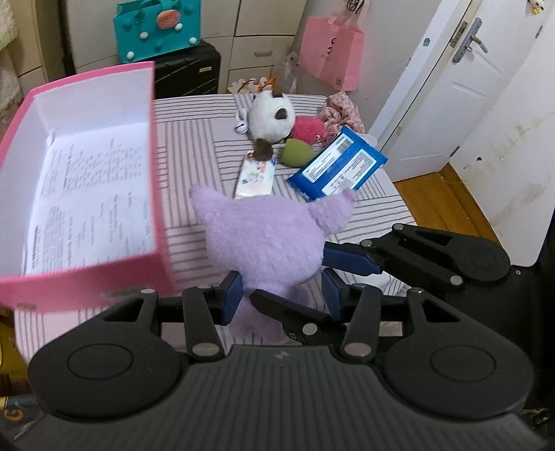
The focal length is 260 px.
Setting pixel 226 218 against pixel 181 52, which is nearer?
pixel 226 218

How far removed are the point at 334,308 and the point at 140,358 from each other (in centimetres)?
8.4

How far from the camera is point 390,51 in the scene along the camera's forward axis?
723mm

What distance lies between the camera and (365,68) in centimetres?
84.8

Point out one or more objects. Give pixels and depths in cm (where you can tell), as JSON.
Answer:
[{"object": "striped bed", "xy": [194, 156], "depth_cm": 34.8}, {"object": "pink box", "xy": [155, 195]}]

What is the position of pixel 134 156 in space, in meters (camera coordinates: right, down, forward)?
(-0.204, -0.080, 0.318)

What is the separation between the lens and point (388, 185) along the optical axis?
418 millimetres

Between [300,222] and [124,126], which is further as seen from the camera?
[124,126]

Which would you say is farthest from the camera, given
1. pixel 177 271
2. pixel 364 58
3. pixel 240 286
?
pixel 364 58

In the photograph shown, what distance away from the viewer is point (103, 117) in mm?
312

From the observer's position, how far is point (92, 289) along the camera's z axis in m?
0.163

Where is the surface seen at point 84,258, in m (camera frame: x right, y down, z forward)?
(-0.220, 0.051, 0.227)

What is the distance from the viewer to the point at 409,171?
1.356m

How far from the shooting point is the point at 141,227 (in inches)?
10.52

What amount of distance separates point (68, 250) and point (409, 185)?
64.70 inches

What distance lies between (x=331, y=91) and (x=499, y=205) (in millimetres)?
1318

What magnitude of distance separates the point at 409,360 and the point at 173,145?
0.379 m

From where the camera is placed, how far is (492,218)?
1302 millimetres
